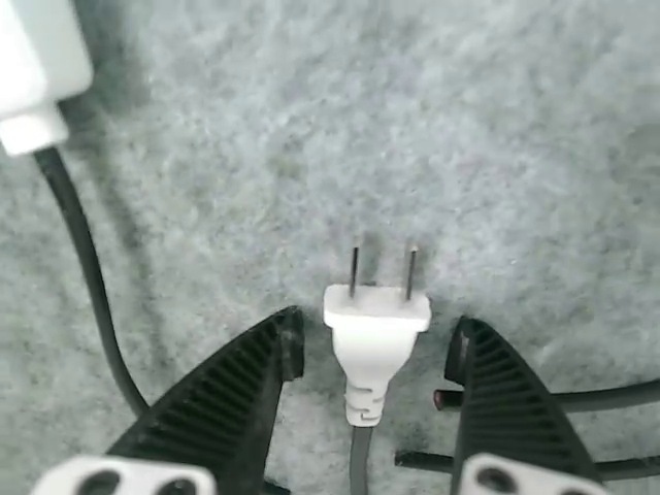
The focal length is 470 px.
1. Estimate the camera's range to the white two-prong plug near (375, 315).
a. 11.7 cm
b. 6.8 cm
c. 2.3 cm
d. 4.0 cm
a
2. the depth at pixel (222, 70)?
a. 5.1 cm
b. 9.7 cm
b
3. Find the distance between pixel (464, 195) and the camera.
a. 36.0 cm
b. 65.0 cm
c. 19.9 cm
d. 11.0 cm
d
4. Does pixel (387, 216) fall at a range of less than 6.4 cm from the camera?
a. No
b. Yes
a
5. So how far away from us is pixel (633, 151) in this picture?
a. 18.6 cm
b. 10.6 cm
b
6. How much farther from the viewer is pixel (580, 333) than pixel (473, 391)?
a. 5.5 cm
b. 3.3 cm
b
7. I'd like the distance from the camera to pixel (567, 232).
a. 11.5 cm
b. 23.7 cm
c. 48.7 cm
a
